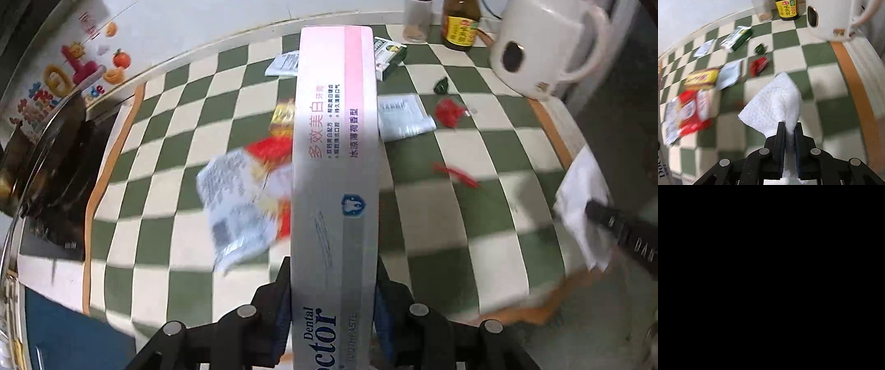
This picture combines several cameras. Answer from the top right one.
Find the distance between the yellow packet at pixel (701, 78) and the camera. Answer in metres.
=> 0.323 m
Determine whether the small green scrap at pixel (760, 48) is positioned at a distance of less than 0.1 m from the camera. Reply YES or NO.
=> NO
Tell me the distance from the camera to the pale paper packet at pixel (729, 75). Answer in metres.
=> 0.315 m
